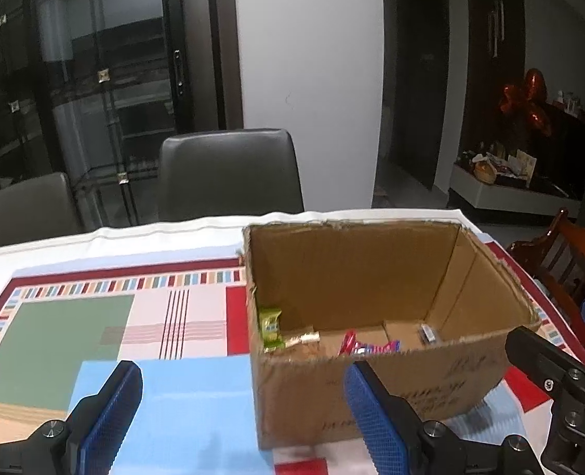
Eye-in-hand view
Q1. Estimate how far from the lens point (x=298, y=466) is. Give it in cm.
A1. Roughly 23.1 centimeters.

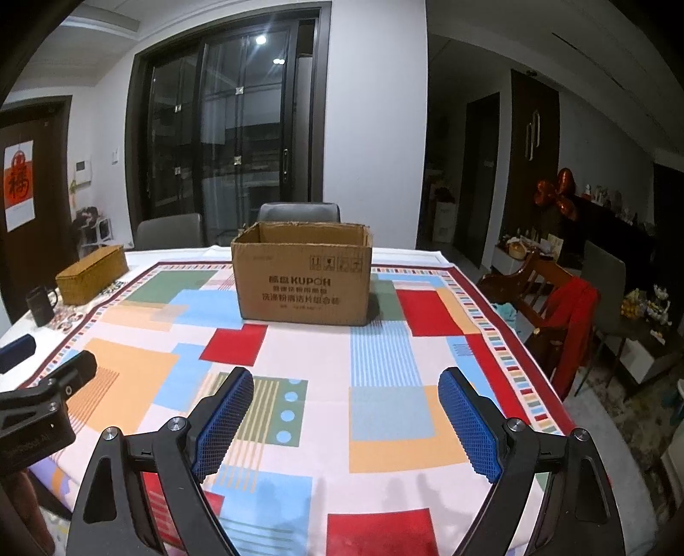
Q2. Estimate how far from the lens point (x=178, y=269) is. Give it in cm.
A2. Roughly 68.6 centimeters.

